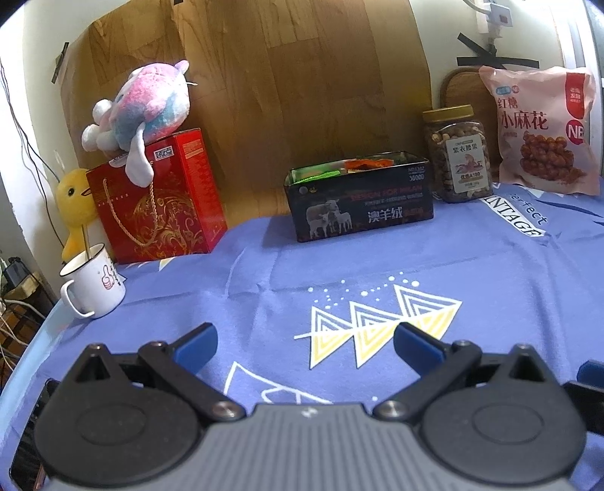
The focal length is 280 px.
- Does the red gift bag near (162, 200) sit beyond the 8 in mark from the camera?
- Yes
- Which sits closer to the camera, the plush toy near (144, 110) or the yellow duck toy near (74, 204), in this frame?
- The plush toy
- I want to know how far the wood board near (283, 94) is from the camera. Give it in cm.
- 42.5 cm
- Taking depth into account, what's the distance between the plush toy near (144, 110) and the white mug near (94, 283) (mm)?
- 256 mm
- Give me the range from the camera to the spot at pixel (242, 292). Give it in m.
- 0.311 m
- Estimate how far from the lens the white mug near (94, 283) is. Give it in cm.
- 31.3 cm
